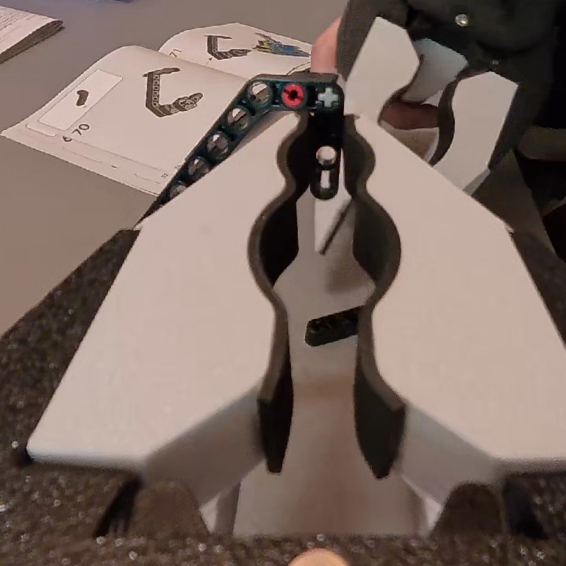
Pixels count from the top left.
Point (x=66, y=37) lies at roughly 438 millimeters from the camera.
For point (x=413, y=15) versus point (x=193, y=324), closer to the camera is point (x=193, y=324).
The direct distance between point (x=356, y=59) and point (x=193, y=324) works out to 185 millimeters.
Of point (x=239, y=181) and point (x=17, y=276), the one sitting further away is point (x=17, y=276).
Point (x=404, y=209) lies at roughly 100 millimeters from the camera.
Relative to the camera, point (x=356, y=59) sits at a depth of 233 millimeters.
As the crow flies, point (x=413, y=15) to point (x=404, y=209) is 180 millimeters.
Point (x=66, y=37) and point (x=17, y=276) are 268 millimeters apart.
